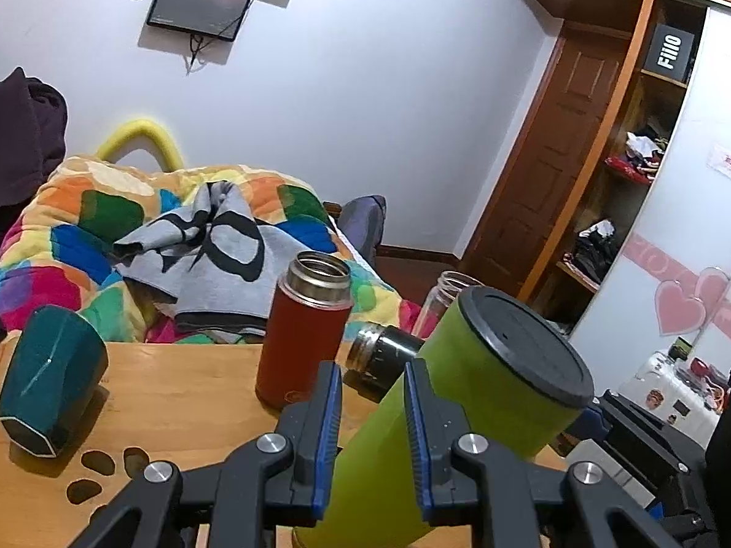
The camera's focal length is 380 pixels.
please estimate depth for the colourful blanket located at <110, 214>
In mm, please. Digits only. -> 616
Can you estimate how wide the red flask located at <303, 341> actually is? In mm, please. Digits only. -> 57
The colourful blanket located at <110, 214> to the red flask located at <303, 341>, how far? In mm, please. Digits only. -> 617
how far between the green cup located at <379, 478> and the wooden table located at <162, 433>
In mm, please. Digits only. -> 187
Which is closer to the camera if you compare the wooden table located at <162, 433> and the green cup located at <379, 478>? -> green cup
